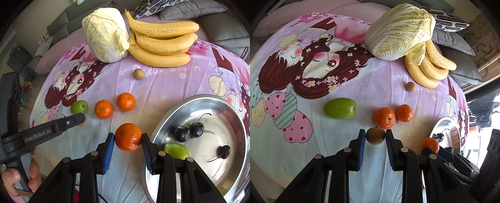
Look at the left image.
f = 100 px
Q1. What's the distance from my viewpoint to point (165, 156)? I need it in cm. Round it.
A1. 7 centimeters

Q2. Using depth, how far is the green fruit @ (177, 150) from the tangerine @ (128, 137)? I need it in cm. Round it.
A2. 8 centimeters

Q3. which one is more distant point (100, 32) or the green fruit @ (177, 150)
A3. point (100, 32)

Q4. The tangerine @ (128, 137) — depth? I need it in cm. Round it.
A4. 11 centimeters

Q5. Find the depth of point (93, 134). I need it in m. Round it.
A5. 0.20 meters

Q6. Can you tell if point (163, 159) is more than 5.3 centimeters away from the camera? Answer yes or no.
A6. yes

